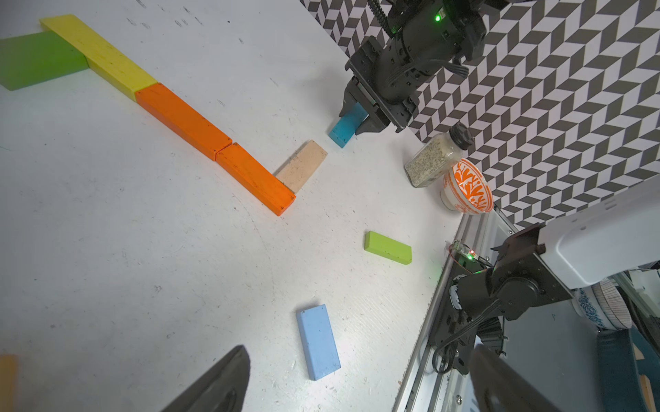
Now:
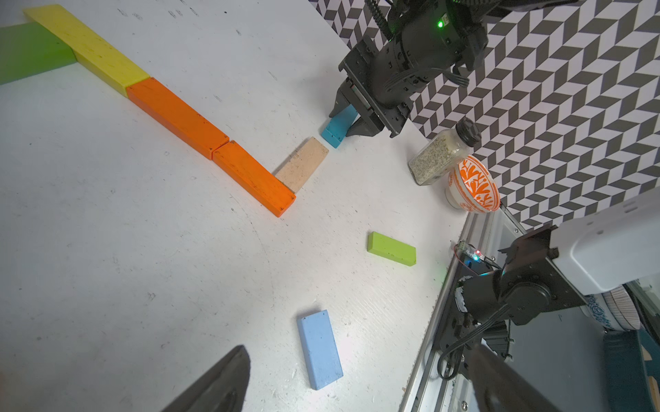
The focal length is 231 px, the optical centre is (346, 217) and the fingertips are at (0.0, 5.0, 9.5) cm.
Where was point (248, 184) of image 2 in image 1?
[250, 184]
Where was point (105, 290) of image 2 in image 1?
[114, 282]
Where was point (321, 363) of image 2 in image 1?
[319, 355]
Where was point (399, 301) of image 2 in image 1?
[395, 298]
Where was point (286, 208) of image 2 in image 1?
[286, 207]
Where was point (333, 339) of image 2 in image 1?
[331, 332]
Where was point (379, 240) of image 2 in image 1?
[376, 239]
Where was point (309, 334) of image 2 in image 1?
[308, 327]
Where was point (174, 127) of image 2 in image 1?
[180, 130]
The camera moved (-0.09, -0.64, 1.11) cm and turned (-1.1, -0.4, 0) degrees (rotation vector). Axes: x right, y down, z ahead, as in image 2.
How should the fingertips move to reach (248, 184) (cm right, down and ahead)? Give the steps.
In image 1: (250, 184)
Lens distortion: small
With the camera's turn undone = (250, 184) rotated by (1.1, 0.4, 0) degrees = (252, 180)
Shift in x = 252 - 248 = 4 px, too small to triangulate
Depth ≈ 24.3 cm
Right of the camera ≈ -10.4 cm
Down from the camera ≈ -3.3 cm
From the fingertips = (right, down, depth) - fingertips = (-10.4, -3.3, 24.3) - (0.0, 5.0, 9.5) = (-10.4, -8.3, 14.8) cm
Between the fingers? no
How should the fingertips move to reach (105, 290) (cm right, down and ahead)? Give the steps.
In image 1: (114, 282)
Lens distortion: small
With the camera's turn undone = (114, 282) rotated by (1.1, 0.4, 0) degrees = (118, 277)
Shift in x = 118 - 105 = 13 px
Pixels from centre = 118 - 346 = -228 px
Depth = (focal length * move right - pixels from centre * move ahead) / shift = (231 * (-0.09) - (-228) * 1.11) / 13 = (-20.79 - (-253.08)) / 13 = 232.29 / 13 = 17.9 cm
Right of the camera ≈ -18.9 cm
Down from the camera ≈ 5.2 cm
From the fingertips = (right, down, depth) - fingertips = (-18.9, 5.2, 17.9) - (0.0, 5.0, 9.5) = (-18.9, 0.2, 8.4) cm
Between the fingers? no
